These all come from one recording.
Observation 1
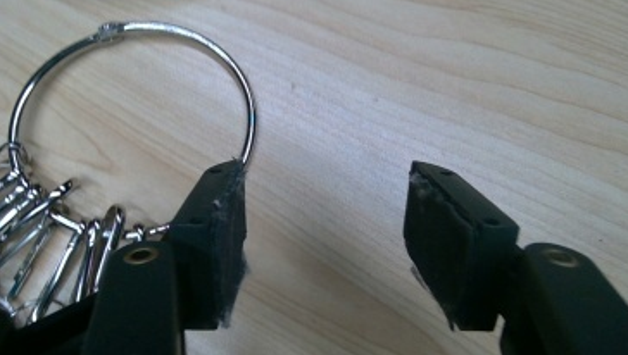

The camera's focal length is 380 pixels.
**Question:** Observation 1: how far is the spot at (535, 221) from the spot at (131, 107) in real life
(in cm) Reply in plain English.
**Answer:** Close to 16.1 centimetres.

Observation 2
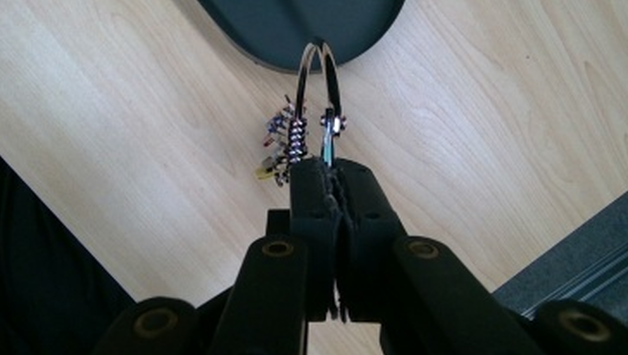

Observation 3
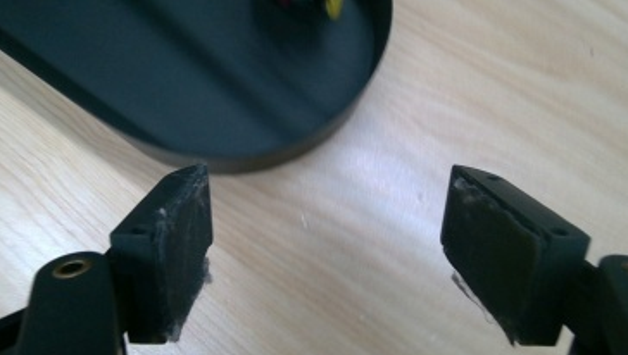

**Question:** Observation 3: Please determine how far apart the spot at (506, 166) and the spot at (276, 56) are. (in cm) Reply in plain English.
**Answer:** roughly 12.9 centimetres

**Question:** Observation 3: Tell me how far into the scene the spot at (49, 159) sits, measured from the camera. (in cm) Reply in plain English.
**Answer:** 17.0 centimetres, roughly.

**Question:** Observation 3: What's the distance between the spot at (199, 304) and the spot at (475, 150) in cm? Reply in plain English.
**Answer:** 15.2 centimetres

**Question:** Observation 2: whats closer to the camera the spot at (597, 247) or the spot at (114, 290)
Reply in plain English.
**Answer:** Looks like the spot at (114, 290).

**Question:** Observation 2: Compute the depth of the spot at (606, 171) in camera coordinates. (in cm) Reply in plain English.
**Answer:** Around 35.2 centimetres.

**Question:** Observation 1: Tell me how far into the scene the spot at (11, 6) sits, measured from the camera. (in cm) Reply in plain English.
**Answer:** Roughly 14.9 centimetres from the viewpoint.

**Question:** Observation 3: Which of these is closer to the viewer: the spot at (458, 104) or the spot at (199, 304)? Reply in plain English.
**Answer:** The spot at (199, 304) is nearer the lens.

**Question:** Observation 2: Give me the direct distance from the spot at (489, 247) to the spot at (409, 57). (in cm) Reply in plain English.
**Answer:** Best guess: 18.4 centimetres.

